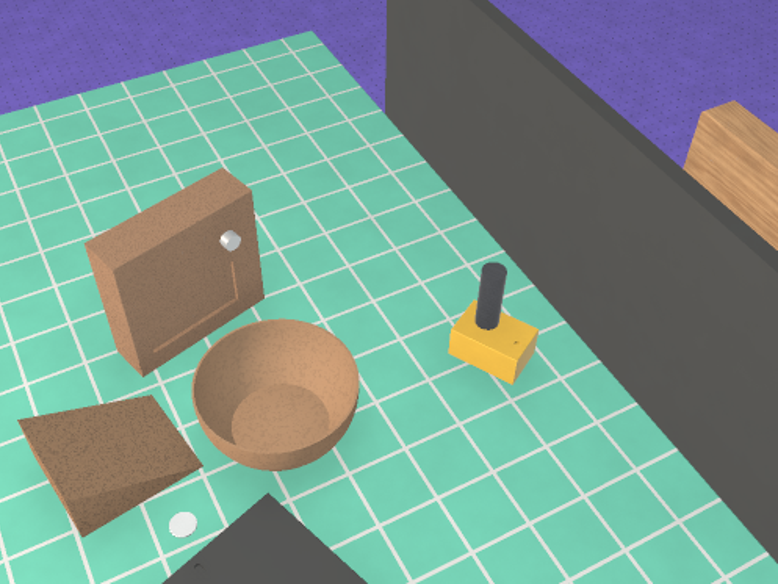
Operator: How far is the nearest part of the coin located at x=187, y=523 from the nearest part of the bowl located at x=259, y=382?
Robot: Approximately 5.5 centimeters
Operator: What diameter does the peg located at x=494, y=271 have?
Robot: Approximately 2.3 centimeters
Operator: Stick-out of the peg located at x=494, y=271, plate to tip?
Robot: Approximately 6.8 centimeters
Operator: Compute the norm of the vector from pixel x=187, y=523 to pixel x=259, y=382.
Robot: Approximately 14.8 centimeters
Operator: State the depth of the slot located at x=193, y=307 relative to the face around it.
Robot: Approximately 0.4 centimeters
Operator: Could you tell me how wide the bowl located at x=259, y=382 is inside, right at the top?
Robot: Approximately 13.8 centimeters
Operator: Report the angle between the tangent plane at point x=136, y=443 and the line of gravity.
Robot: Approximately 63°
